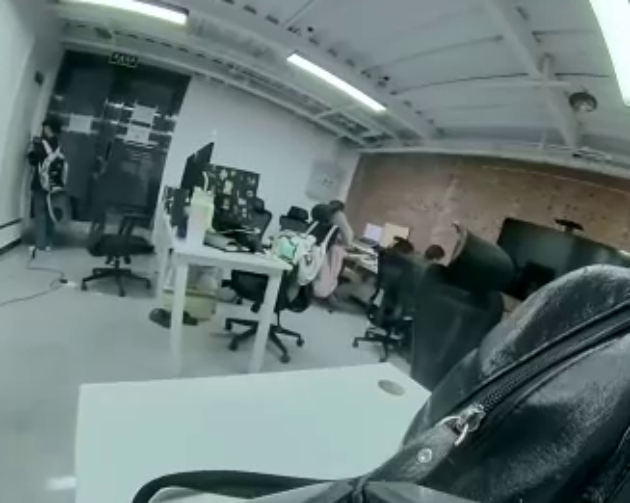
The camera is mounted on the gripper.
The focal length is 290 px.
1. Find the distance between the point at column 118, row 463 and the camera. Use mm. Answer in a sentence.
The point at column 118, row 463 has a depth from the camera of 214 millimetres.
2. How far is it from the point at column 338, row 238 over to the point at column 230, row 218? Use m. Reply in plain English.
Straight-line distance, the point at column 338, row 238 to the point at column 230, row 218: 0.873 metres.
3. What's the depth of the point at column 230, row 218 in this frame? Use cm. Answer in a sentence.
Measured from the camera, the point at column 230, row 218 is 153.3 centimetres away.
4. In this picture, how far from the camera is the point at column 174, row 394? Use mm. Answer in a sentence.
The distance from the camera to the point at column 174, row 394 is 350 millimetres.
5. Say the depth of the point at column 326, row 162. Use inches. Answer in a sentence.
In this image, the depth of the point at column 326, row 162 is roughly 193.2 inches.
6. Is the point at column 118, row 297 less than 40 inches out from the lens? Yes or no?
no
